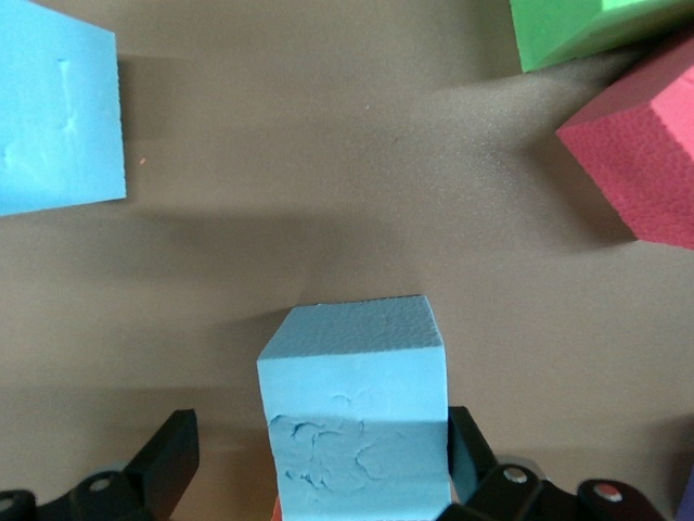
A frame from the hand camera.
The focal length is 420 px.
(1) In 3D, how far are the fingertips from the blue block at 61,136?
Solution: 14.0 centimetres
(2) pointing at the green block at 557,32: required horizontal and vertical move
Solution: 7.8 centimetres to the right, 13.6 centimetres up
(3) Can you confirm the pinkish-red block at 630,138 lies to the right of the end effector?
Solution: Yes
